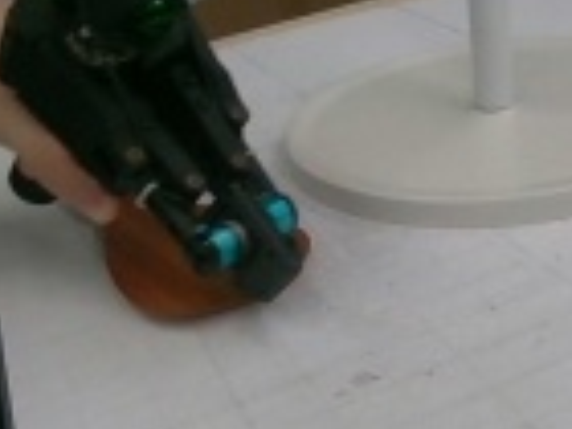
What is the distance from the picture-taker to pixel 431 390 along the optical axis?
27.0 centimetres

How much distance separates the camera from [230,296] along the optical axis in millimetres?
332

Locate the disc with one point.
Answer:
(169,267)

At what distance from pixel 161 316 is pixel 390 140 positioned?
0.490ft

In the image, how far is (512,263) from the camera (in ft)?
1.072

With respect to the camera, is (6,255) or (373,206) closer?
(373,206)

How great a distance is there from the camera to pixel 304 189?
1.367 ft

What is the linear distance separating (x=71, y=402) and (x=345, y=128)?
210mm

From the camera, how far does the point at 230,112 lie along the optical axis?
0.336m

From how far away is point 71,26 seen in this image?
0.313 meters

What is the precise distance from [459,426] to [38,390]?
149 mm

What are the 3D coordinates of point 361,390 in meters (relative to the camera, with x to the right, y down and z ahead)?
(0.024, 0.056, 0.276)

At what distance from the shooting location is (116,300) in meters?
0.359

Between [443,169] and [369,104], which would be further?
[369,104]

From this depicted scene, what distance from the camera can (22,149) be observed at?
333 mm

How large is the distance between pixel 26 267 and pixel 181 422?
15.2 centimetres

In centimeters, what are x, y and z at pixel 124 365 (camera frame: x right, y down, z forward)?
(-5.7, 5.4, 31.5)

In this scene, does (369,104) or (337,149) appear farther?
(369,104)
